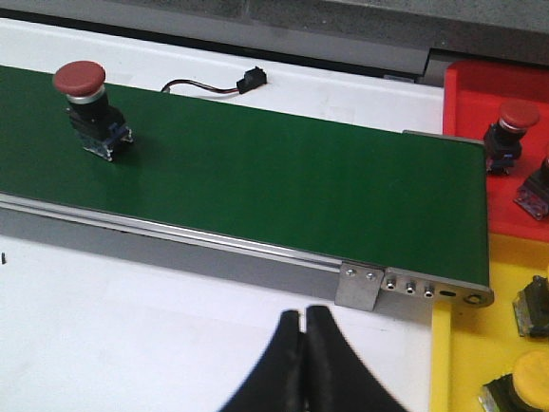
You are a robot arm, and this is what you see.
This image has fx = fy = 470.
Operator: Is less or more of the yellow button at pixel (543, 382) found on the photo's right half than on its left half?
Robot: more
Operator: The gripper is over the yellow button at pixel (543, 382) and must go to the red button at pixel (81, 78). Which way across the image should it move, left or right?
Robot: left
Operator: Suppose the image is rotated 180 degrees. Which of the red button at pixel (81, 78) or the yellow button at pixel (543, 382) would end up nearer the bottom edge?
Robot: the red button
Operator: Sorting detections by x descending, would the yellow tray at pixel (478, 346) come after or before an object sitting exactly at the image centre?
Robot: before
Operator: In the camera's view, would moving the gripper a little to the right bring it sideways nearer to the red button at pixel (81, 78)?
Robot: no
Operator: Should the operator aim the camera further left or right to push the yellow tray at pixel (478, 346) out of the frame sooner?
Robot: left
